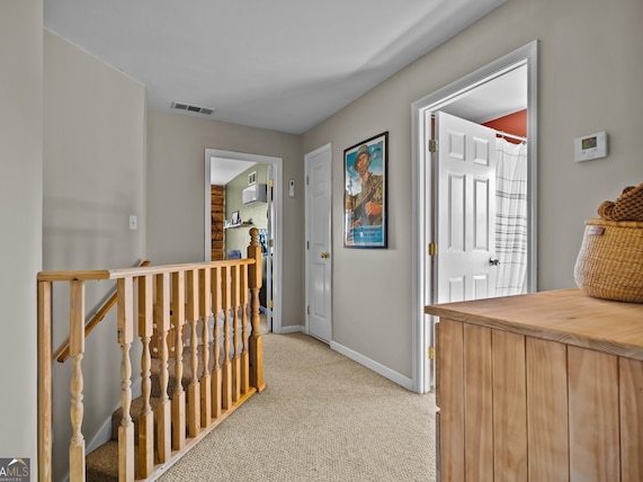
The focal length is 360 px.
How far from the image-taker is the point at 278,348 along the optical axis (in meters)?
3.73

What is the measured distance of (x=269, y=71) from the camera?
9.09 feet

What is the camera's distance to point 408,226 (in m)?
2.73

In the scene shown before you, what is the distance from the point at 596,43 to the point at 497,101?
1.48 metres

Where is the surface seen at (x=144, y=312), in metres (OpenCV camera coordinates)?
(-0.82, 0.33, 1.68)

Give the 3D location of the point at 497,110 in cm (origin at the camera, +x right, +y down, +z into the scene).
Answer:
(153, -113, 318)

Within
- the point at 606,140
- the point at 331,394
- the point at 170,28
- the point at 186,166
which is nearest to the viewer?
the point at 606,140

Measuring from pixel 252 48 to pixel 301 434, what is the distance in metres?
2.46

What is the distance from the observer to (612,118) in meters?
1.51

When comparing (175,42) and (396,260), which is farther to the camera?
(396,260)

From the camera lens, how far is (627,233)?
98 centimetres

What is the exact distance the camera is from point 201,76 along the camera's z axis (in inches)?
112

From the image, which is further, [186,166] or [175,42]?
[186,166]

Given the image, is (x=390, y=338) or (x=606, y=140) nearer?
(x=606, y=140)

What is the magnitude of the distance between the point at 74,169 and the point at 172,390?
5.10 ft

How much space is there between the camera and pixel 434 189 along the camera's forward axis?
8.66 feet

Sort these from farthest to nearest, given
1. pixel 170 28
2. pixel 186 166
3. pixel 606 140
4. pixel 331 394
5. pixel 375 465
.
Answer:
pixel 186 166 > pixel 331 394 > pixel 170 28 > pixel 375 465 > pixel 606 140

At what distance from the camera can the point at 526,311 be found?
0.88m

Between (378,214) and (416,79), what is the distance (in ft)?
3.42

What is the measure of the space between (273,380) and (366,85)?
2530 millimetres

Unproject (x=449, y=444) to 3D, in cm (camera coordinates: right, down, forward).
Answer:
(32, 51, 91)

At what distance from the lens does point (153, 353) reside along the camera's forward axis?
8.79 ft

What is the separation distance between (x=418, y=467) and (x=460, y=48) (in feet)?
7.73
